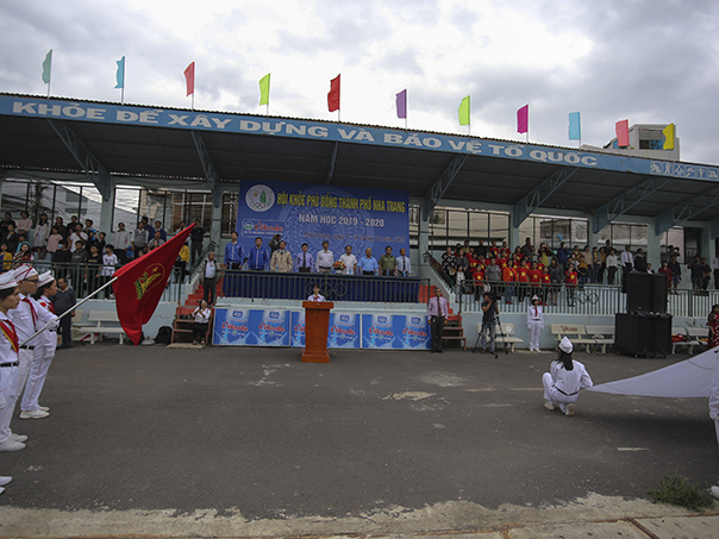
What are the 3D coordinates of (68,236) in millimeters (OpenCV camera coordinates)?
(-10232, -1173, 14321)

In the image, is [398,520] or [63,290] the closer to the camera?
[398,520]

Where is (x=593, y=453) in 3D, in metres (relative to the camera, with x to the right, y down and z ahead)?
(2.53, 2.00, 4.51)

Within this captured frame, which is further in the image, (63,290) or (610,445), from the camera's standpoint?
(63,290)

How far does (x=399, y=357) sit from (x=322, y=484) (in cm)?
720

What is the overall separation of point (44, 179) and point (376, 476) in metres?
19.1

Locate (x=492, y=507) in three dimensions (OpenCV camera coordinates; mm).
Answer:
(1056, 1897, 3309)

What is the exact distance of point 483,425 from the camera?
5.28 m

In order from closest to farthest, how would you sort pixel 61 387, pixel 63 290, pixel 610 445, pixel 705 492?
1. pixel 705 492
2. pixel 610 445
3. pixel 61 387
4. pixel 63 290

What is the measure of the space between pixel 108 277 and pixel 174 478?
1010cm

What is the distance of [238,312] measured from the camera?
11.5 meters

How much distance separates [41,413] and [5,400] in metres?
2.04

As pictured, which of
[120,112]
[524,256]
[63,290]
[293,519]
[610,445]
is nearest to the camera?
[293,519]

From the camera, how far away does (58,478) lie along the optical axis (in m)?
3.50

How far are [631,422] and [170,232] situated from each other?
55.7 ft

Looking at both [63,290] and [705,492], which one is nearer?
[705,492]

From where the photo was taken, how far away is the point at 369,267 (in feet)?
48.6

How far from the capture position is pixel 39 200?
1675 cm

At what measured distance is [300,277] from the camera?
1300 centimetres

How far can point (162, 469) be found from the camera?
3.73 meters

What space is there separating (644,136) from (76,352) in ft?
171

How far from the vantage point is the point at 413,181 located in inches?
683

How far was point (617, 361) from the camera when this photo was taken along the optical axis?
11361 millimetres
